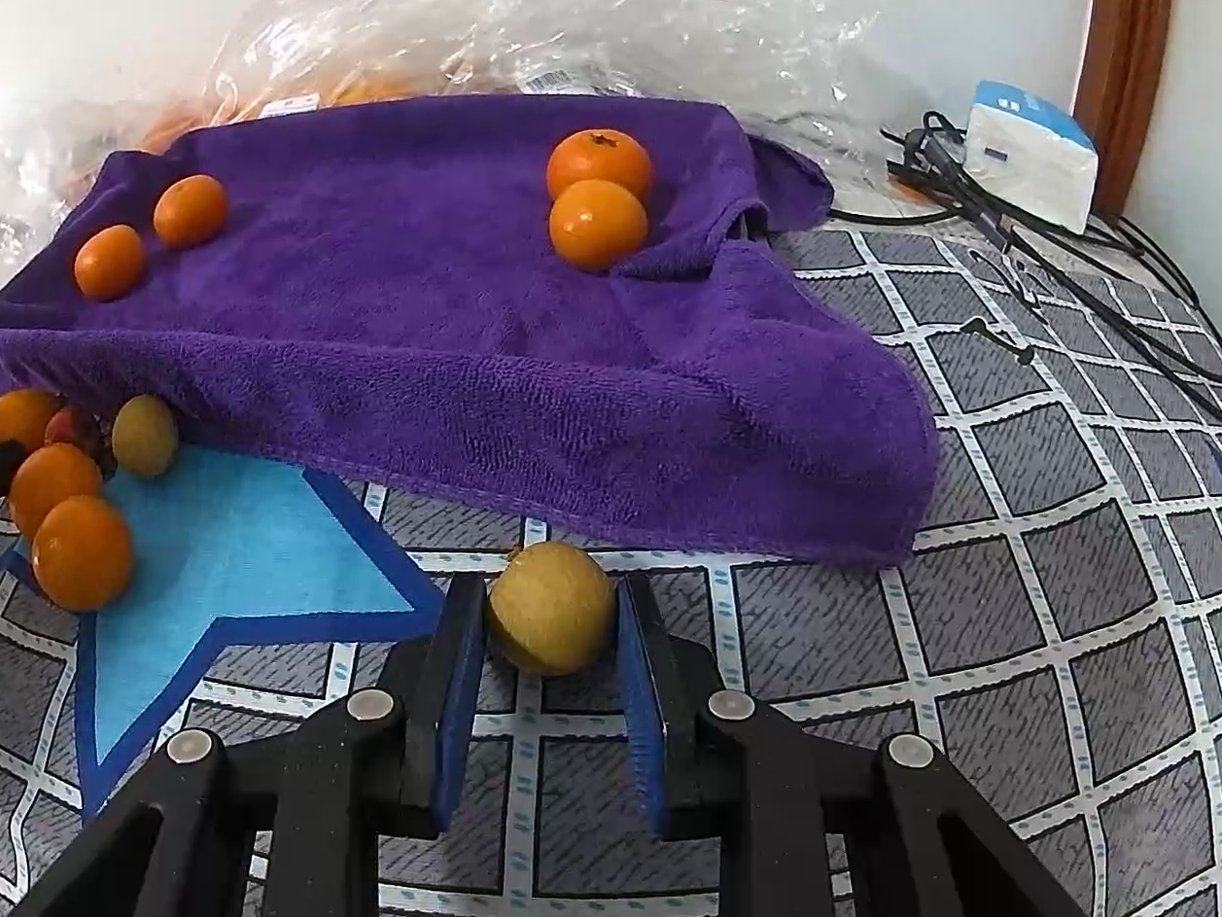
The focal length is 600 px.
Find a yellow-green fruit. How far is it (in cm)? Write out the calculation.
Pixel: (551, 607)
Opposite edges: (513, 663), (592, 558)
Size in pixels = sqrt((592 - 513)**2 + (663 - 558)**2) = 131 px
True size ~ 2.5 cm
Depth = focal length * true size / size in pixels = 600 * 2.5 / 131 = 11.5 cm
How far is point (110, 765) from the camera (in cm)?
9.9
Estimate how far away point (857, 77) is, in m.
0.292
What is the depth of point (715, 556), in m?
0.134
